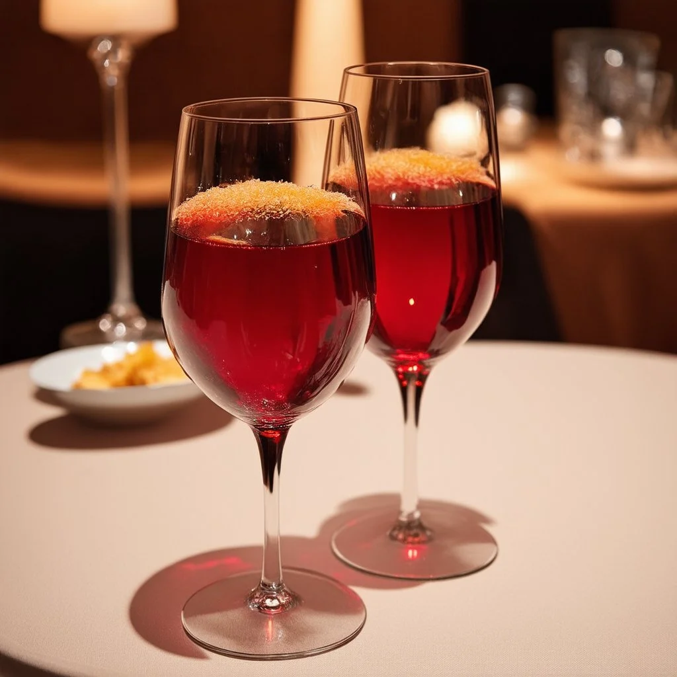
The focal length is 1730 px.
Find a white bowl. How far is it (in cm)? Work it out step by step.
Pixel: (109, 398)
Opposite edges: (30, 370), (202, 396)
Size in pixels = √((202 − 30)² + (396 − 370)²) = 174 px
True size ≈ 8.9 cm
Distance from the camera = focal length × true size ÷ size in pixels = 1730 × 8.9 ÷ 174 = 88.5 cm
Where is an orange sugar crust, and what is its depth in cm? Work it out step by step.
Pixel: (259, 204)
Opposite edges: (174, 211), (353, 200)
Size in pixels = √((353 − 174)² + (211 − 200)²) = 179 px
True size ≈ 6.9 cm
Distance from the camera = focal length × true size ÷ size in pixels = 1730 × 6.9 ÷ 179 = 66.7 cm
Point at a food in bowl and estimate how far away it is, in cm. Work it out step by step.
Pixel: (133, 371)
Opposite edges: (74, 382), (178, 363)
Size in pixels = √((178 − 74)² + (382 − 363)²) = 106 px
True size ≈ 5.7 cm
Distance from the camera = focal length × true size ÷ size in pixels = 1730 × 5.7 ÷ 106 = 93.0 cm
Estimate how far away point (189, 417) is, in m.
0.914
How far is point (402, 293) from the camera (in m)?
0.748
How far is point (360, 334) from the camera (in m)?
0.687
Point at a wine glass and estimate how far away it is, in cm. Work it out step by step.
Pixel: (267, 326)
Opposite edges: (267, 102), (272, 654)
Size in pixels = √((272 − 267)² + (654 − 102)²) = 552 px
True size ≈ 21.5 cm
Distance from the camera = focal length × true size ÷ size in pixels = 1730 × 21.5 ÷ 552 = 67.4 cm
